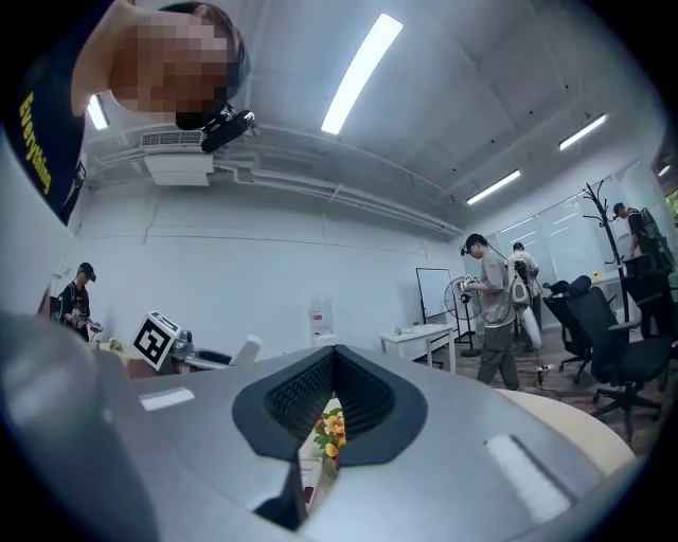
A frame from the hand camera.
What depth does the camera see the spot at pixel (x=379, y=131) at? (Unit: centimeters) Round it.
211 cm
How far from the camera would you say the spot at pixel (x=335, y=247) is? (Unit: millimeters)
2463 mm
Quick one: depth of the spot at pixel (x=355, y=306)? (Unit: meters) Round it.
2.32 m
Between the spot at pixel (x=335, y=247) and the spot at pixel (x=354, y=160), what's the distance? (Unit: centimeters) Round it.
167 cm
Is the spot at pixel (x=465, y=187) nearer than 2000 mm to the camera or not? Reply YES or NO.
NO
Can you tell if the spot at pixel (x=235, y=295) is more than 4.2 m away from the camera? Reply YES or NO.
NO
